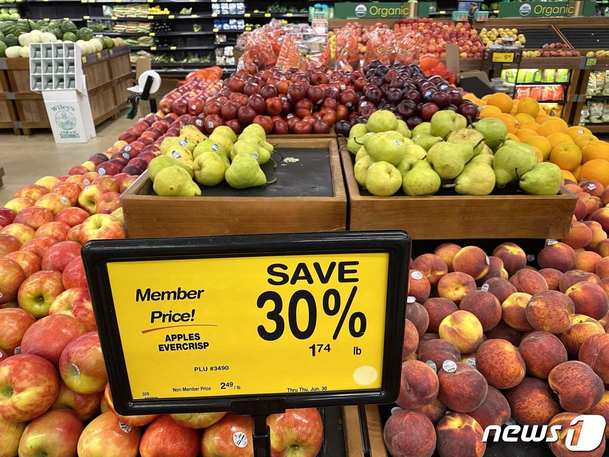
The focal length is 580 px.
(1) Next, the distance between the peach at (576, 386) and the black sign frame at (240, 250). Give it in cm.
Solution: About 46.0 centimeters
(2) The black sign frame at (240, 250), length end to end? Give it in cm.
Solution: About 29.6 centimeters
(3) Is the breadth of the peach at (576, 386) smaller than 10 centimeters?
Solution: Yes
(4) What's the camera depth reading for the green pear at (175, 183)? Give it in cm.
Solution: About 98.8 centimeters
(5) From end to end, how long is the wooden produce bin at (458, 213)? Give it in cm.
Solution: About 37.7 centimeters
